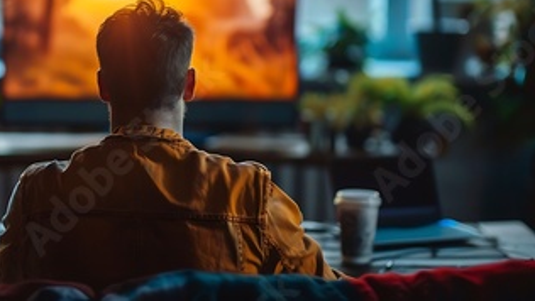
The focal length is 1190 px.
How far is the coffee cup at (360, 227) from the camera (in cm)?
240.2
